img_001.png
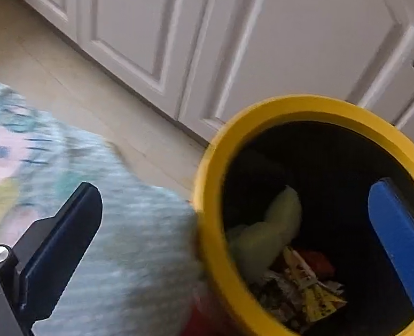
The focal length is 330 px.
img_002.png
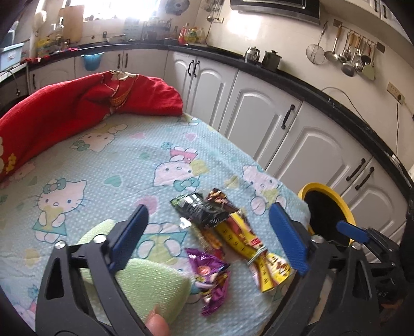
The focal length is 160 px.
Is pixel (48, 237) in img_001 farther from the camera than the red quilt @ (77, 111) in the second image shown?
No
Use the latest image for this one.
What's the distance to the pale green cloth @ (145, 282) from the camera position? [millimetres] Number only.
111
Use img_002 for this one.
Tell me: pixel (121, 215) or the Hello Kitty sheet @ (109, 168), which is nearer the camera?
pixel (121, 215)
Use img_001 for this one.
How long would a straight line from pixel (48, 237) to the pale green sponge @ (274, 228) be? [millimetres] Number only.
351
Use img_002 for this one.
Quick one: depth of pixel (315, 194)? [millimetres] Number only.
450
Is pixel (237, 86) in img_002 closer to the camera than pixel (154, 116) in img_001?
Yes
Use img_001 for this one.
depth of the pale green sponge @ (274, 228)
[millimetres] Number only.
404
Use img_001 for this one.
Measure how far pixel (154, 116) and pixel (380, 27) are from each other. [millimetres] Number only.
682
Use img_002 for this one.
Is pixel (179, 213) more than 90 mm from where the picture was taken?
Yes
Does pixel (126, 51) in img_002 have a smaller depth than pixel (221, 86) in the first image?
No
